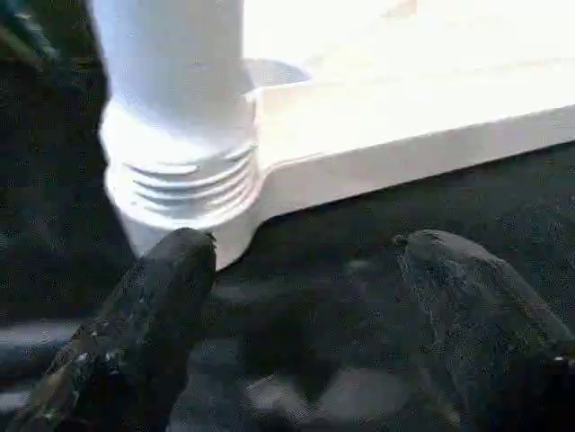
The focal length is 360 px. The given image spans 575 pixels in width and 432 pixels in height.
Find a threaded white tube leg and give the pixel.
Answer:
(181, 116)

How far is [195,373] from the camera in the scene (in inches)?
5.22

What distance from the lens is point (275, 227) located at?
0.181 metres

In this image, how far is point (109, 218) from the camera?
0.170m

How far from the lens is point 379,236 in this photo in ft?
0.601

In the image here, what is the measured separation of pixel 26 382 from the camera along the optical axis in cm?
12.2
